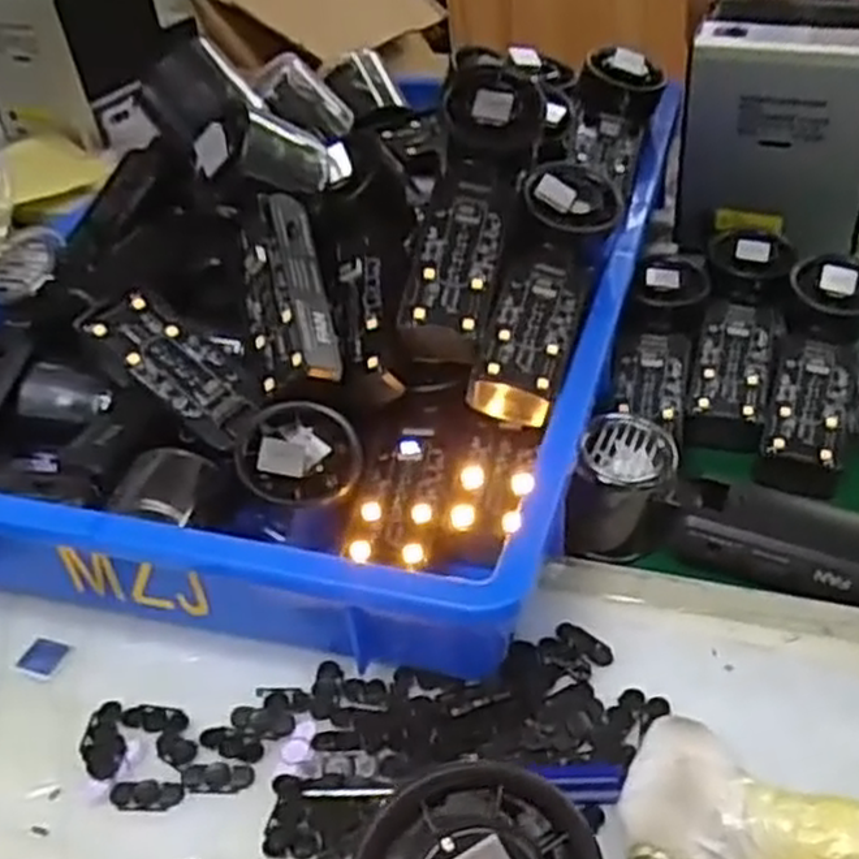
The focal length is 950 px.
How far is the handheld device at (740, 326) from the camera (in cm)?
57.7
